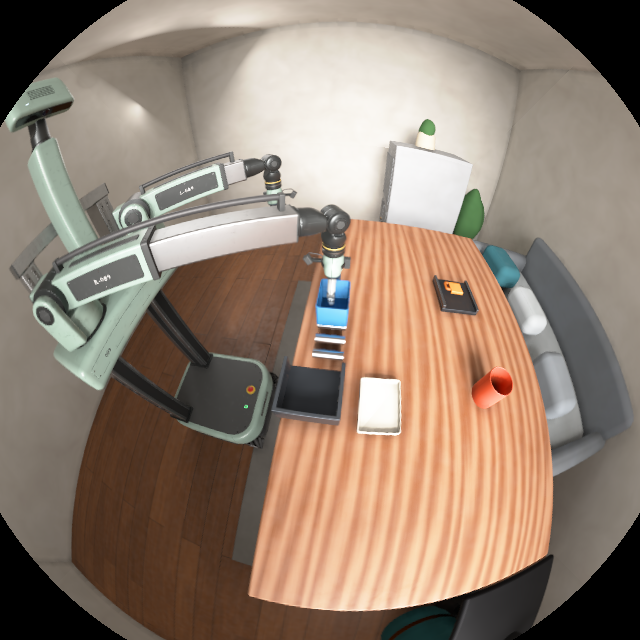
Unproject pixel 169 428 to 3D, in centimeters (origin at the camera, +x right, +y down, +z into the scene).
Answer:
(-103.4, 74.5, 118.0)

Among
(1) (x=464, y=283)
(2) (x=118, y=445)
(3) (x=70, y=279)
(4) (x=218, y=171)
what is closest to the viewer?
(3) (x=70, y=279)

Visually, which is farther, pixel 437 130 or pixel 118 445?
pixel 437 130

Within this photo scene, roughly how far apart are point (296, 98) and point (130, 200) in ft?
7.537

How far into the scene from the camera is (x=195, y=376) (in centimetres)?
116.7

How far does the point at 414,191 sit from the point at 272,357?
176.9cm

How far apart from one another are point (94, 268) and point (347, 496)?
2.363 ft

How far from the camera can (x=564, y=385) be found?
597mm

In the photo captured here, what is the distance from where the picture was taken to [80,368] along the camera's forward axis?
282 millimetres

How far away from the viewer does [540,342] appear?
0.984 metres

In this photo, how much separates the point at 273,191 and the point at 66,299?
2.303 ft

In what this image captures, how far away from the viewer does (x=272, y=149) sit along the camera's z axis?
6.673 ft

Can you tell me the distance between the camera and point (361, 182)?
88.92 inches

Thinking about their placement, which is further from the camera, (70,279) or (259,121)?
(259,121)

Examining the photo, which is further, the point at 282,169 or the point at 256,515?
the point at 282,169

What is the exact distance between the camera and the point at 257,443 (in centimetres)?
106.3

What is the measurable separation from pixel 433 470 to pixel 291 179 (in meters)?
2.879

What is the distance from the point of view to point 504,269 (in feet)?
3.788

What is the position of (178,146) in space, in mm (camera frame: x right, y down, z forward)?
(-1637, -2007, 1685)

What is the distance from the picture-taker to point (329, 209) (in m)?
0.471

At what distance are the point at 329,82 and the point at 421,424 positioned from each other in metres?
2.798

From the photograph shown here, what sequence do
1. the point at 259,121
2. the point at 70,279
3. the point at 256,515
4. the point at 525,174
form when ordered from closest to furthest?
the point at 70,279 → the point at 256,515 → the point at 525,174 → the point at 259,121

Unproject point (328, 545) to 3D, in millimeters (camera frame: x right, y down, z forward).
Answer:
(19, 506, 324)
